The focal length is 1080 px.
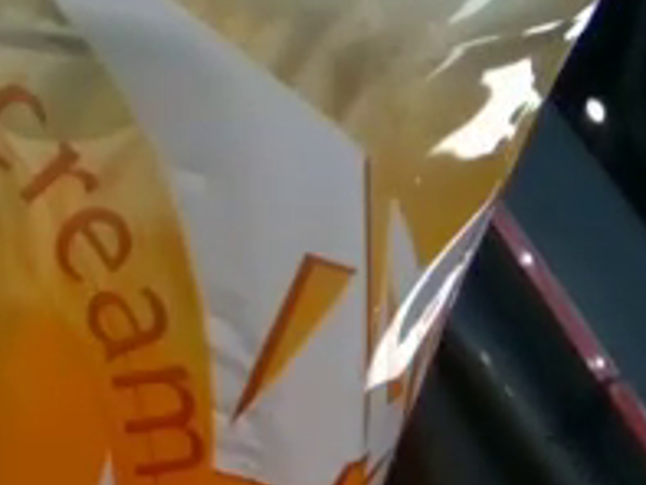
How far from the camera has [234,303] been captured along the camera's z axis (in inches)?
2.98

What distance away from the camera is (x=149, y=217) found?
0.237 feet

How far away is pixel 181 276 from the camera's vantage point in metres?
0.074

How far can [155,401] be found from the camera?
0.256 feet

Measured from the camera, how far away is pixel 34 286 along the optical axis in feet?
0.240

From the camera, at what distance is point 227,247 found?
7.4cm

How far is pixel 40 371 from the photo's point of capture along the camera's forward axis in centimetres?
7.6
